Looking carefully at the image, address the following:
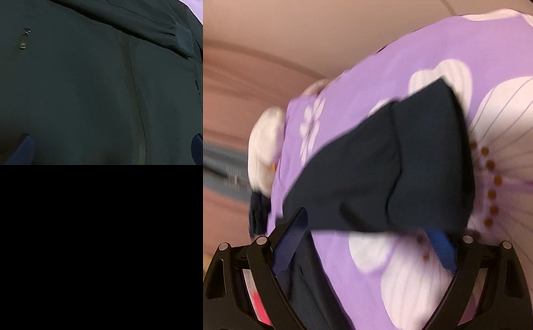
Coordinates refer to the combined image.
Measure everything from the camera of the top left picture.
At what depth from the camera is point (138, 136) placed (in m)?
0.235

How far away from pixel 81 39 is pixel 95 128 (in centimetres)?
13.4

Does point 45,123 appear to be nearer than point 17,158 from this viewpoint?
No

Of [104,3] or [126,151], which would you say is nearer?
[126,151]

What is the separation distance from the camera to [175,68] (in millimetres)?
347

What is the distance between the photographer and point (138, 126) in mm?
242

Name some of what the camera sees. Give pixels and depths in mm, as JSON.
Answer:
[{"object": "navy jacket", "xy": [80, 84], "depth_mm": 238}]

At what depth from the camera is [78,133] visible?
0.205 metres

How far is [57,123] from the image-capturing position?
20.0cm

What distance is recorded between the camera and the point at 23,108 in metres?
0.191

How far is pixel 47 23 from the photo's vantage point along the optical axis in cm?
26.5

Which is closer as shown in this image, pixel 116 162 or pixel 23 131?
pixel 23 131

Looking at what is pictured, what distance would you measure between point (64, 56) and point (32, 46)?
4.4 cm

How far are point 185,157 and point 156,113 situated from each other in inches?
3.22

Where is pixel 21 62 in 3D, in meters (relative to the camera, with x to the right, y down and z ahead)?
(-0.096, -0.024, 0.216)

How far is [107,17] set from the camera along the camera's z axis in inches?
12.54

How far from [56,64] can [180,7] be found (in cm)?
43.6

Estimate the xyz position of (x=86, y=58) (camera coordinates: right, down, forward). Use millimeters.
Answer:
(-21, -33, 265)
